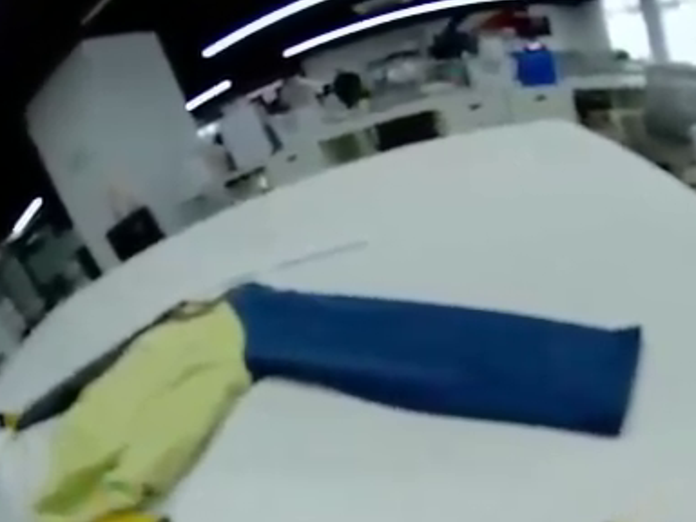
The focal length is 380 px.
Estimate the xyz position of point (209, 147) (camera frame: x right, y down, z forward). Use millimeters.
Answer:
(-1021, -883, 2640)

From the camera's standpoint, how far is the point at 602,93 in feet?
7.223

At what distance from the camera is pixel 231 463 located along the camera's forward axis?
0.238 meters

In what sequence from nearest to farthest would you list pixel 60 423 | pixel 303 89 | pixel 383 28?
pixel 60 423
pixel 303 89
pixel 383 28

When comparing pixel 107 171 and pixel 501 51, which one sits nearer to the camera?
pixel 501 51

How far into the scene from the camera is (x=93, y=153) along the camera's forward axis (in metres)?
2.501

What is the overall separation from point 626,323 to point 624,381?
64mm

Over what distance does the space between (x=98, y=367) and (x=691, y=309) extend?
74.9cm

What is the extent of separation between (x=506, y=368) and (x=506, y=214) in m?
0.262

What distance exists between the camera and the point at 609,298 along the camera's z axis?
9.60 inches

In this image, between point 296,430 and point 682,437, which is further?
point 296,430

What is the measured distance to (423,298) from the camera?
334mm

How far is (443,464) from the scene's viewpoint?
0.591 ft

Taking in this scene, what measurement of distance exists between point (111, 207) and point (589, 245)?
3150 mm

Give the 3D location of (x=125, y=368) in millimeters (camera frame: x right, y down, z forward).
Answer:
(-307, 128, 444)

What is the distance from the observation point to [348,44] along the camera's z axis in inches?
215.26

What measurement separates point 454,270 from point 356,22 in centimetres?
628.9

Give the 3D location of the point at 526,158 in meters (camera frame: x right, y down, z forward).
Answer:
(0.309, -0.198, 0.618)

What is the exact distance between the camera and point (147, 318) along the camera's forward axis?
1.998 ft

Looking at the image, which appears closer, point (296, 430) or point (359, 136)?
point (296, 430)

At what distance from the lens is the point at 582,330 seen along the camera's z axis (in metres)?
0.222

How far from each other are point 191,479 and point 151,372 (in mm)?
203

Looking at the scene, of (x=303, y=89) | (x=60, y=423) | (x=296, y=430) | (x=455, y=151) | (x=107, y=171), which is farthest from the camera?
(x=303, y=89)
